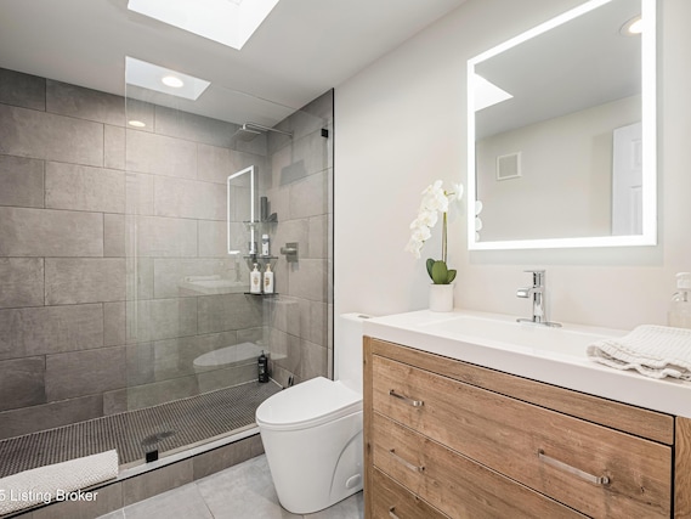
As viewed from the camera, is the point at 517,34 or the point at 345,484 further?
the point at 345,484

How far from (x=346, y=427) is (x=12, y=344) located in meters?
2.24

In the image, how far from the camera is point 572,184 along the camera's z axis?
53.0 inches

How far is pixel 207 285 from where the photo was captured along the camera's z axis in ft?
7.06

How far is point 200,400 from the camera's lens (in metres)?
2.15

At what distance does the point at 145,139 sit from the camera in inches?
77.7

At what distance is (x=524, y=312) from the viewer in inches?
56.7

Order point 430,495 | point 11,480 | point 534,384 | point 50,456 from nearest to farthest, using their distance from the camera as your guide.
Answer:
1. point 534,384
2. point 430,495
3. point 11,480
4. point 50,456

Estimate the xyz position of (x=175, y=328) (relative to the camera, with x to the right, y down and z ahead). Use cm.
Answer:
(-97, 39, 206)

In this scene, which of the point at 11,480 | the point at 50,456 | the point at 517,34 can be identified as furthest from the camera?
the point at 50,456

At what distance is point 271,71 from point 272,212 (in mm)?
883

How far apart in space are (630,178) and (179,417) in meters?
2.39

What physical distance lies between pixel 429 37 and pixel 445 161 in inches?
26.4

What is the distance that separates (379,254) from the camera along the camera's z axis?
84.5 inches

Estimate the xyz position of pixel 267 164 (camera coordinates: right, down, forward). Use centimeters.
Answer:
(-51, -62, 238)

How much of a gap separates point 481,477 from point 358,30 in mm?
2030

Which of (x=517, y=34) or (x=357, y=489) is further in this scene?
(x=357, y=489)

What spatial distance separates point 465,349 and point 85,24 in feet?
7.71

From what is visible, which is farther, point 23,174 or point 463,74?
point 23,174

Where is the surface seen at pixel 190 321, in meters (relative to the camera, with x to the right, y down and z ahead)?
(-0.90, 0.36, 2.10)

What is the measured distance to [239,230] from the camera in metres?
2.24

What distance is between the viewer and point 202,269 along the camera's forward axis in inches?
83.4

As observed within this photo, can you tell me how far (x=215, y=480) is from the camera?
196 cm
